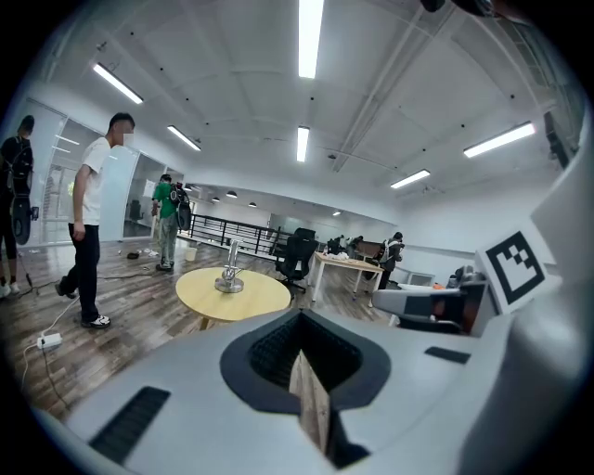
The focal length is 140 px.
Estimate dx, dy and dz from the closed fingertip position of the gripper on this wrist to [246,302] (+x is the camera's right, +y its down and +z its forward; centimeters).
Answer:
(-24.3, 24.0, 46.6)

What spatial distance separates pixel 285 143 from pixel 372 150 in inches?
94.15

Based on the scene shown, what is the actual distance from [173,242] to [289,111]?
356.1 centimetres

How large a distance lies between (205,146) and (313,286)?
18.840ft

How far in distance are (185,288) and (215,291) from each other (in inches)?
5.63

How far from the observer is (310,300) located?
224.1 centimetres

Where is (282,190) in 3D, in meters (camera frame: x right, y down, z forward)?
(-0.513, -1.508, 4.313)

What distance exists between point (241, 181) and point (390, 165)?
4535mm

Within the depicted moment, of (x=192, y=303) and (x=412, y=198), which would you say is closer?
(x=192, y=303)

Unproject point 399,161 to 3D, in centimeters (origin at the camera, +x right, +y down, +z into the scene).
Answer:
(264.1, -199.9, 294.4)

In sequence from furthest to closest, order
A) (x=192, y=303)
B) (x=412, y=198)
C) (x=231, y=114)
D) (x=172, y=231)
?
(x=412, y=198), (x=231, y=114), (x=172, y=231), (x=192, y=303)

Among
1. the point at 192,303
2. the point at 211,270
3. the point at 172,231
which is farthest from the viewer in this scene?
the point at 172,231

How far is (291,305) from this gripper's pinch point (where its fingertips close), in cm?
205.2

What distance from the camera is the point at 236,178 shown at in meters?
4.255

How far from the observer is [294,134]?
3.233 m

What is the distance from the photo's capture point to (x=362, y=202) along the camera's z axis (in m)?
4.402

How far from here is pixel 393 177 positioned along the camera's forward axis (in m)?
3.651

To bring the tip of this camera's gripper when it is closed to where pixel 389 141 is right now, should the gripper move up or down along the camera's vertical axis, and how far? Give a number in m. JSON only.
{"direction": "up", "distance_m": 2.241}

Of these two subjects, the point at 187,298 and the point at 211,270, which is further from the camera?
the point at 211,270

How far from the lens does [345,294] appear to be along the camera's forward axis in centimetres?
276.8

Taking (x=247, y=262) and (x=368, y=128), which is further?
(x=247, y=262)

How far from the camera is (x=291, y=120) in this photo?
2.743 meters

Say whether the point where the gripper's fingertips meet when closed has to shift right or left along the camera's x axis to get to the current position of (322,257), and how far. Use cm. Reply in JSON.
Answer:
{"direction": "right", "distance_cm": 38.5}

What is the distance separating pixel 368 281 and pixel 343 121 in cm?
444.8

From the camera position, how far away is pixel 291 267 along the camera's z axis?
7.096 ft

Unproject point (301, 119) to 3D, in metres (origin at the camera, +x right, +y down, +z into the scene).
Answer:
(0.056, -2.738, 2.658)

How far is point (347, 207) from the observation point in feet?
14.431
